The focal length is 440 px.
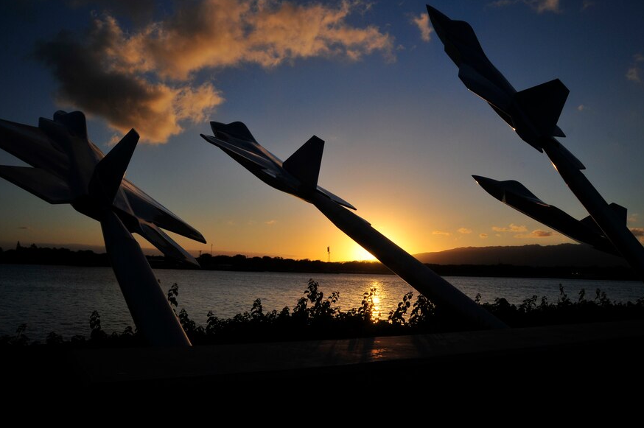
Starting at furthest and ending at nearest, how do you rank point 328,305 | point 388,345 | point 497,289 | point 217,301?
point 497,289 → point 217,301 → point 328,305 → point 388,345

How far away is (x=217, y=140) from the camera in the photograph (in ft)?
25.6

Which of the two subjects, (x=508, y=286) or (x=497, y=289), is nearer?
(x=497, y=289)

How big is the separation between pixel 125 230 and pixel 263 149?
375 cm

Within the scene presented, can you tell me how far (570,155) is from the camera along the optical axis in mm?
8708

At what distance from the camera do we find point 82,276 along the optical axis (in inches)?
2958

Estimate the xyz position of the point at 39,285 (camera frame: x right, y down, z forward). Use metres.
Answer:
(-27.32, 6.91, 42.48)

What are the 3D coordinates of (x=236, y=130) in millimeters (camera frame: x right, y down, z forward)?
(-1880, -1821, 9639)

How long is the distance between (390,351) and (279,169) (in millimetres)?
5672

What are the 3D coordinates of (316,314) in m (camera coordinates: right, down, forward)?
(-0.11, 2.00, 8.72)

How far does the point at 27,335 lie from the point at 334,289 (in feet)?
140

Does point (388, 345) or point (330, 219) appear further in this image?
point (330, 219)

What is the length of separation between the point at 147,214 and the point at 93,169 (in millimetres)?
1060

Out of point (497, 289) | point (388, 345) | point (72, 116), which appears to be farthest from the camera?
point (497, 289)

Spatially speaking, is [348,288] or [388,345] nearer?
[388,345]

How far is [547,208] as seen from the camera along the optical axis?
8.32m

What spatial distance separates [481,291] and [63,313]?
46546 mm

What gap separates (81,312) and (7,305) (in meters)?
5.84

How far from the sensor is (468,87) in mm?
7378

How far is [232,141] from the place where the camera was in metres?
8.97

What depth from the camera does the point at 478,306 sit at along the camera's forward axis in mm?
7287

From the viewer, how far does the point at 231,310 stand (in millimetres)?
19693

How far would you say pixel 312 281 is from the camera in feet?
30.6
